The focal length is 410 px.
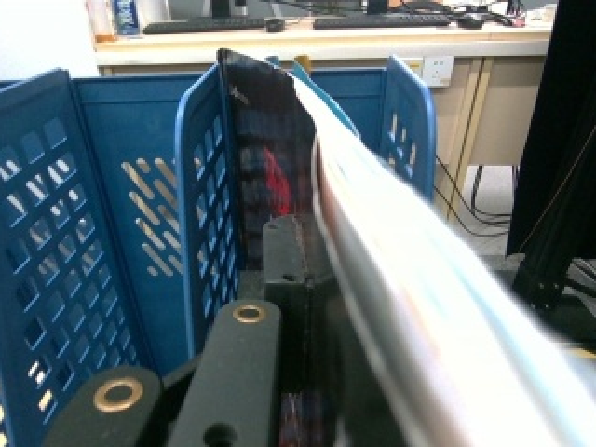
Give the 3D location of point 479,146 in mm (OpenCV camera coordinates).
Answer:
(595, -255, 1375)

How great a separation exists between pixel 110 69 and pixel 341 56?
0.738m

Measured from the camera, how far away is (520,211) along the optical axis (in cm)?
120.5

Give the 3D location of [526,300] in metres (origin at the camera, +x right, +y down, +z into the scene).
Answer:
(0.694, 0.236, 1.283)

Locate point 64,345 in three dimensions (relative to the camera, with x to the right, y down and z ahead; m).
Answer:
(-0.123, 0.064, 0.203)

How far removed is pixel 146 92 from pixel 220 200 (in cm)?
7.2

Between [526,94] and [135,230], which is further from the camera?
[526,94]

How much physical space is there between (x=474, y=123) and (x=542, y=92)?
1.004 feet

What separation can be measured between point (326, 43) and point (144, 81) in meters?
1.120

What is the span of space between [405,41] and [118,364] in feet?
3.948

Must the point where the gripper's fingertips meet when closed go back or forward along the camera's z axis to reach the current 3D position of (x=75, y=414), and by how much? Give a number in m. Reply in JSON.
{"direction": "back", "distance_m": 0.063}

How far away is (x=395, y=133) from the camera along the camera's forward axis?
182 millimetres

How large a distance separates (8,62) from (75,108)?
1.403m

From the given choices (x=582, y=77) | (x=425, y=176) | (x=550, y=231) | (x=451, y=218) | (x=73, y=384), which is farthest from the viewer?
(x=451, y=218)

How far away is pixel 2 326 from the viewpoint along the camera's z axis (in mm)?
157

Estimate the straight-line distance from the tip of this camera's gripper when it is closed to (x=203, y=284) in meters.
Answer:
0.069

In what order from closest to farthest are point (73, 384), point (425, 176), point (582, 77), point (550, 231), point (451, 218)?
point (425, 176) < point (73, 384) < point (582, 77) < point (550, 231) < point (451, 218)

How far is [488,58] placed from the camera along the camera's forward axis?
122.7 cm

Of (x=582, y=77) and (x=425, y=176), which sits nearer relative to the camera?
(x=425, y=176)

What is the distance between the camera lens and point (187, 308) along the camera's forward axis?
5.55 inches

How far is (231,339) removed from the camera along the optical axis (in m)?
0.063

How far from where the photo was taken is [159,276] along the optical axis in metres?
0.272

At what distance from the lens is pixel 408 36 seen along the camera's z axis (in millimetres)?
1237

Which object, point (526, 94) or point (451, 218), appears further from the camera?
point (451, 218)

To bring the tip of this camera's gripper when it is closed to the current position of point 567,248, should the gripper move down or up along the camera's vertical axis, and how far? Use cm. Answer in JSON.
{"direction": "down", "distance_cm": 6.4}

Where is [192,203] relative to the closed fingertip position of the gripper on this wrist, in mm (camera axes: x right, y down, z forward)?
(-40, -14, 36)

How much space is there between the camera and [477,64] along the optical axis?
4.052 feet
